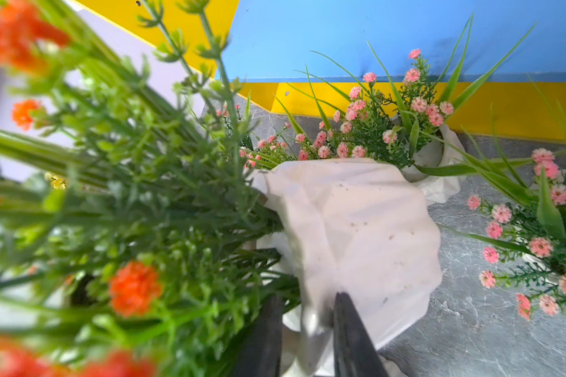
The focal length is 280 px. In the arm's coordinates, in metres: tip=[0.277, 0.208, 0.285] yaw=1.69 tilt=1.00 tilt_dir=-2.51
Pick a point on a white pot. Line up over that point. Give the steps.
White pot: at (336, 204)
Where the gripper would land: (306, 311)
Offset right in the image ~ 0.009 m
Offset up in the image ~ 0.035 m
Image right, in the arm's axes = (cos(yaw), sin(yaw)) = (cos(1.69), sin(1.69)) = (-0.119, 0.993)
Image up, in the arm's axes = (-sin(yaw), cos(yaw)) = (-0.993, -0.119)
Move = offset right * image right + offset up * image up = 0.009 * (-0.119, 0.993) + 0.035 * (-0.993, -0.119) = (-0.036, 0.005) m
New position = tip + move = (0.277, 0.208) + (-0.036, 0.005) = (0.241, 0.213) m
Distance to move = sqrt((-0.036)**2 + 0.005**2) = 0.036 m
Already lined up (within 0.02 m)? 0.036 >= 0.02, so no
